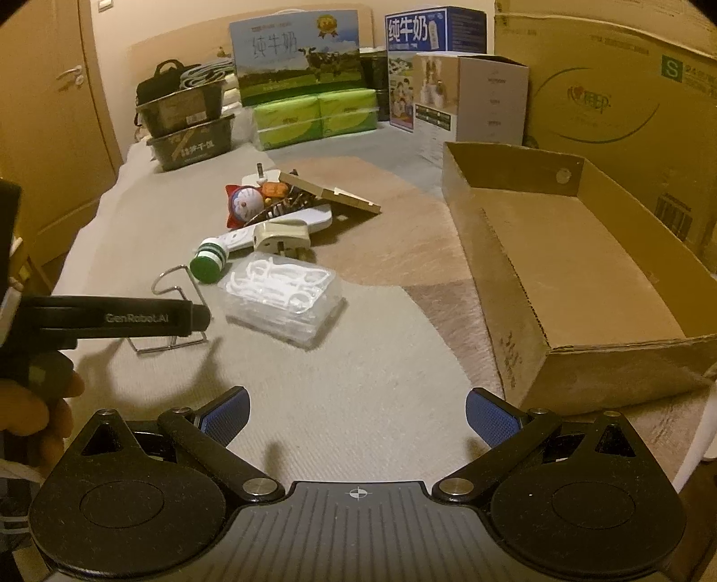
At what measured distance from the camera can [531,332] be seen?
0.149 metres

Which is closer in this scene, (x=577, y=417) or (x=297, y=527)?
(x=297, y=527)

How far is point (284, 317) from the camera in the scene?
0.752ft

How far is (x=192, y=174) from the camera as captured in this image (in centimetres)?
55.3

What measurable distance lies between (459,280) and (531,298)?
64 mm

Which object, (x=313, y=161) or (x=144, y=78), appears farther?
(x=144, y=78)

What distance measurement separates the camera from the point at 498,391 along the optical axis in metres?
0.194

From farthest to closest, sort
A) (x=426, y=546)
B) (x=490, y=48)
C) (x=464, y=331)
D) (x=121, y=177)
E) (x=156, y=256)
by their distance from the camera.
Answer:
(x=121, y=177), (x=490, y=48), (x=156, y=256), (x=464, y=331), (x=426, y=546)

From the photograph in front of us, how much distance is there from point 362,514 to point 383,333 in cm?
18.8

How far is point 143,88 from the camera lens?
1093 millimetres

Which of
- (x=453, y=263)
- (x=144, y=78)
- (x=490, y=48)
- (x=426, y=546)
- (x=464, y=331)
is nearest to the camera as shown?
(x=426, y=546)

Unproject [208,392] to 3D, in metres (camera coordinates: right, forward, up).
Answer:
(-0.099, 0.205, -0.056)

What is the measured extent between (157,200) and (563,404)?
60.8cm

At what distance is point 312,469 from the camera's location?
0.166 meters

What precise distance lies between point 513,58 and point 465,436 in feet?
1.767

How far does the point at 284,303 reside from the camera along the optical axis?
22.9 cm

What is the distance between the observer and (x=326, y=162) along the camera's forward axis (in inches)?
20.06

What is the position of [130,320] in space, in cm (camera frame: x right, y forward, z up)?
(-12.0, 14.9, -0.6)

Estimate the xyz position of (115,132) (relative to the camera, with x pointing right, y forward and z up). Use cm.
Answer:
(-126.9, 123.6, 93.3)

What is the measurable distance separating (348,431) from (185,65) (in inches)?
70.93

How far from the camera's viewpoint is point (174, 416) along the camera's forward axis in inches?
3.20

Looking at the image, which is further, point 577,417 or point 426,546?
point 577,417

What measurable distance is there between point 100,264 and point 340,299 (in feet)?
1.122
